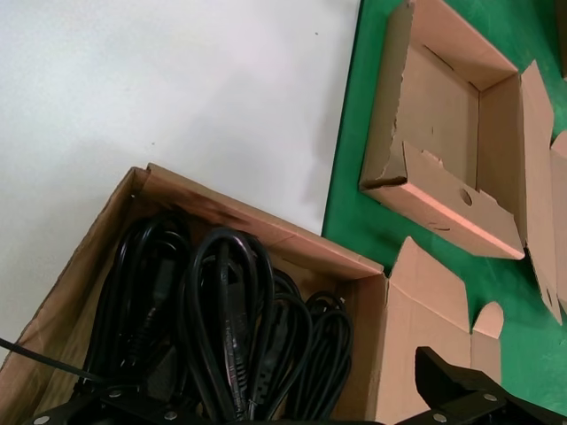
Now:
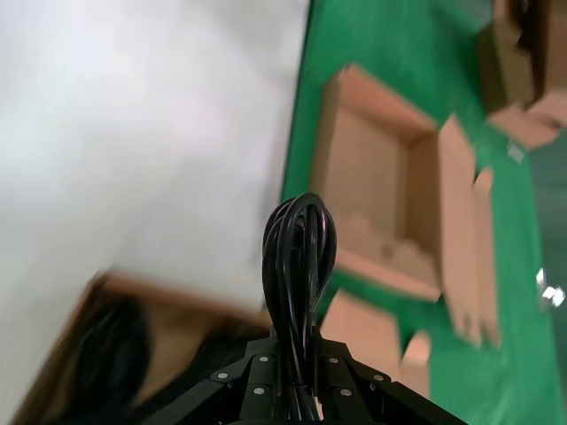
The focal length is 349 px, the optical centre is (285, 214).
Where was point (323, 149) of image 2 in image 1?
[392, 77]
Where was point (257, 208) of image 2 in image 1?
[313, 140]
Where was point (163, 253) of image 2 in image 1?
[206, 175]
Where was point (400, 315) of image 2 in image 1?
[469, 281]
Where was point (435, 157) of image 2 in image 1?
[516, 103]
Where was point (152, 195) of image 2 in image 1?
[196, 109]
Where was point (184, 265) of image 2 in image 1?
[230, 192]
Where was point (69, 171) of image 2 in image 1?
[103, 69]
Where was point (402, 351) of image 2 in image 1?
[472, 322]
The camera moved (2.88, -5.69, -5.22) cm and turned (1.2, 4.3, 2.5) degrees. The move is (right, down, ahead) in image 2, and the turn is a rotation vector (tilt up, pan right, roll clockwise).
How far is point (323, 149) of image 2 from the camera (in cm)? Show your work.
Same point in image 1: (392, 77)
Lens distortion: small
With the camera's turn undone = (392, 77) rotated by (-1.2, -4.3, -2.5) degrees = (358, 84)
Parallax in y = 84 - 149 = -65 px
Pixels from centre = 84 - 214 = -130 px
Depth = (focal length * move down - pixels from centre * move ahead) / parallax = (349 * (-5.69) - (-130) * (-5.22)) / (-65) = (-1985.81 - 678.6) / (-65) = -2664.41 / (-65) = 41.0 cm
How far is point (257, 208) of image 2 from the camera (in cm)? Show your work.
Same point in image 1: (313, 140)
Lens distortion: small
With the camera's turn undone = (313, 140) rotated by (-1.2, -4.3, -2.5) degrees = (284, 147)
Parallax in y = 147 - 208 = -61 px
Pixels from centre = 147 - 214 = -67 px
Depth = (focal length * move down - pixels from centre * move ahead) / parallax = (349 * (-5.69) - (-67) * (-5.22)) / (-61) = (-1985.81 - 349.74) / (-61) = -2335.55 / (-61) = 38.3 cm
